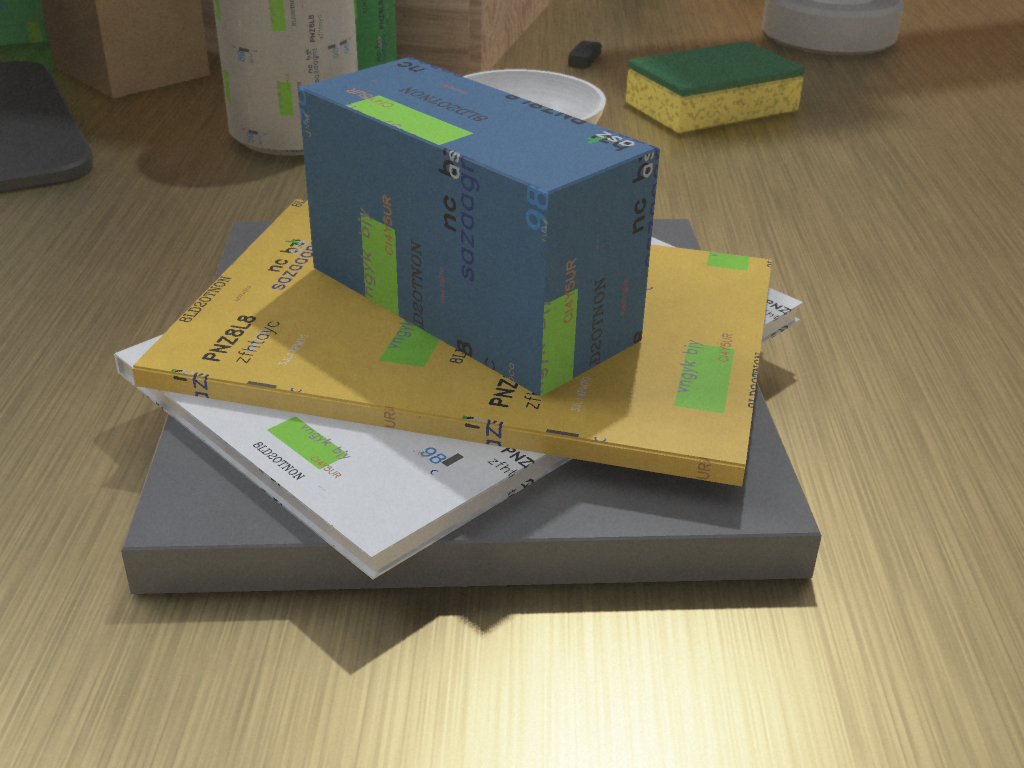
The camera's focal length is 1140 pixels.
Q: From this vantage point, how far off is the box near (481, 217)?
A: The depth is 415 mm.
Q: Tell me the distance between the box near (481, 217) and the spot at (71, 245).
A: It's about 304 mm.
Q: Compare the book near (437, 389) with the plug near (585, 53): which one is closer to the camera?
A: The book is nearer the lens.
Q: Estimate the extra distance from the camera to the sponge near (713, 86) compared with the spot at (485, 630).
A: Close to 374 mm.
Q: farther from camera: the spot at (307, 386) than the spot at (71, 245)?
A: No
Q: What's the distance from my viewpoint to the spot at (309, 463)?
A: Looks like 410 mm.
